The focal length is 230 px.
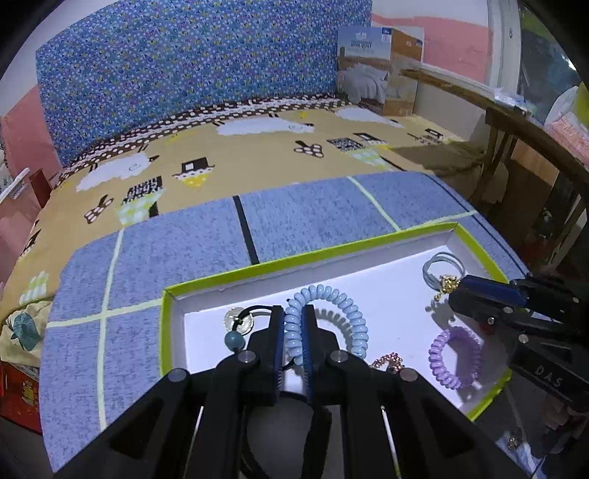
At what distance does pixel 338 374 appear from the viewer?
7.1 centimetres

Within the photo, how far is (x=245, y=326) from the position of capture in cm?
15.3

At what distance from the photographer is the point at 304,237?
21.7 cm

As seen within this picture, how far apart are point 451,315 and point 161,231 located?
30.3 centimetres

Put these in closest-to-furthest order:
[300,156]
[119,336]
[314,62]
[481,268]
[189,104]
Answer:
1. [119,336]
2. [481,268]
3. [300,156]
4. [189,104]
5. [314,62]

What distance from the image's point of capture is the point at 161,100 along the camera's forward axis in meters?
0.792

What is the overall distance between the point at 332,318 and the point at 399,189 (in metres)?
0.222

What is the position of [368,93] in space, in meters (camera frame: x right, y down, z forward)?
(0.409, -0.846, 0.933)

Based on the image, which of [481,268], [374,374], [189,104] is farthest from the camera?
[189,104]

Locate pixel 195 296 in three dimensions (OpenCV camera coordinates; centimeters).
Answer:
(-6.9, 3.1, 15.2)

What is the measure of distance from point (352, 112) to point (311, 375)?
1.135m

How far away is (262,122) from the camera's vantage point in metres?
0.755

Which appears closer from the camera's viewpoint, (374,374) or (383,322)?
(374,374)

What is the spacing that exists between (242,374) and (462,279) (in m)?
0.163

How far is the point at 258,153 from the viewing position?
1.748 ft

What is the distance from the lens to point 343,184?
0.932ft

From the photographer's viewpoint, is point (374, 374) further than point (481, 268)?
No

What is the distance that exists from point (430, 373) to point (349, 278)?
0.339ft

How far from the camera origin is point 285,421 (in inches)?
3.91

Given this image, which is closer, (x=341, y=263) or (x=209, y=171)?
(x=341, y=263)

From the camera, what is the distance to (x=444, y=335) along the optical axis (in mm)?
137

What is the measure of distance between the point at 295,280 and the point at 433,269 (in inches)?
5.39

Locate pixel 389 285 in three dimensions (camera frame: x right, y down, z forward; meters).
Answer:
(0.083, 0.027, 0.178)
